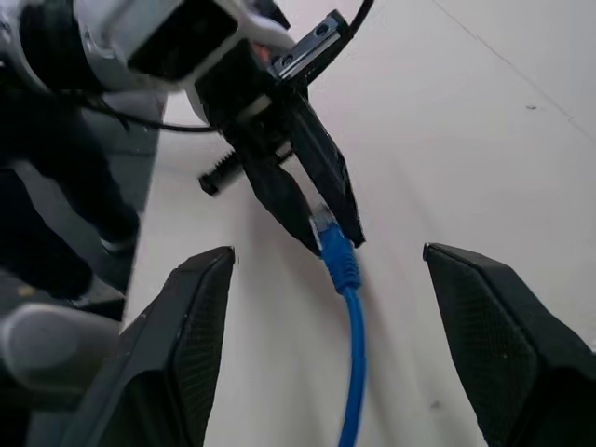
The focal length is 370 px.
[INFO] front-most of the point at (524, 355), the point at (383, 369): point at (524, 355)
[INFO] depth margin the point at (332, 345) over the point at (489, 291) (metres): 0.132
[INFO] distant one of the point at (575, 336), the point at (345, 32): point at (345, 32)
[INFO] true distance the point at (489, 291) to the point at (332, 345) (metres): 0.143
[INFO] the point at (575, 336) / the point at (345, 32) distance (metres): 0.144
